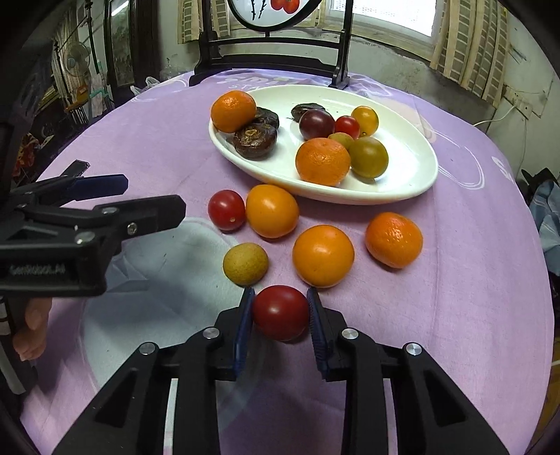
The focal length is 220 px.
What's the depth of the white oval plate @ (411, 173) in this frame?
Options: 188 mm | 111 mm
-> 188 mm
How wide is the orange fruit @ (323, 251), for grasping purposes?
Options: 20 mm | 60 mm | 35 mm | 12 mm
-> 35 mm
How wide is the orange tomato @ (271, 209) where the fingers would close on it?
Options: 36 mm | 12 mm | 21 mm | 7 mm
-> 36 mm
